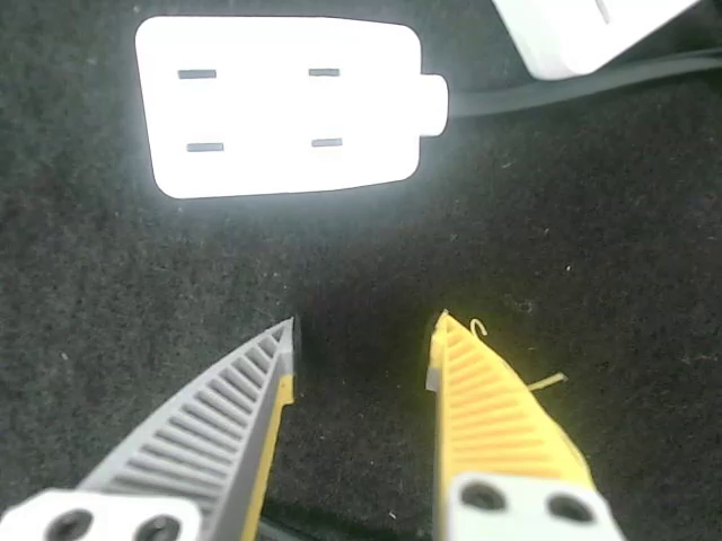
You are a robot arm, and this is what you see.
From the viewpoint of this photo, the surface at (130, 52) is 0.102 m away.
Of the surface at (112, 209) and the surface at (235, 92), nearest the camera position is the surface at (235, 92).
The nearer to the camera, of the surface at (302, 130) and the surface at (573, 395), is the surface at (302, 130).
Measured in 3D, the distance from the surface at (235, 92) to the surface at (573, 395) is 0.109 m.
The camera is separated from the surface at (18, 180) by 0.108 m.
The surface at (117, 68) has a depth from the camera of 0.103 m.
